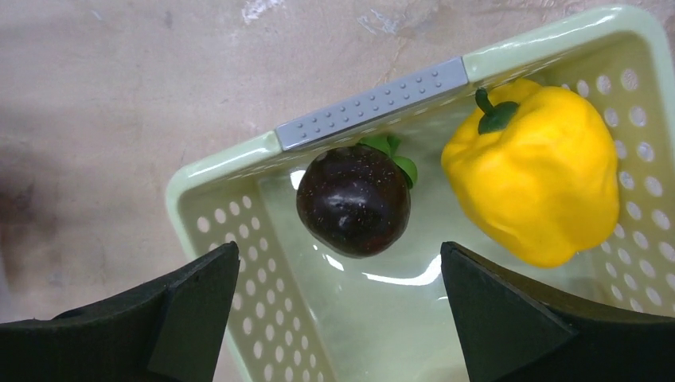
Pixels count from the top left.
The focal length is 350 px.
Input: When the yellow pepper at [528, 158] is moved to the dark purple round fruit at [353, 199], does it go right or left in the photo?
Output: left
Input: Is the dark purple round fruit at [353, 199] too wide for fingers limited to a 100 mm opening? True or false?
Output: False
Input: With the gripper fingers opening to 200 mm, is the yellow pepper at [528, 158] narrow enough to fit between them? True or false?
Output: True
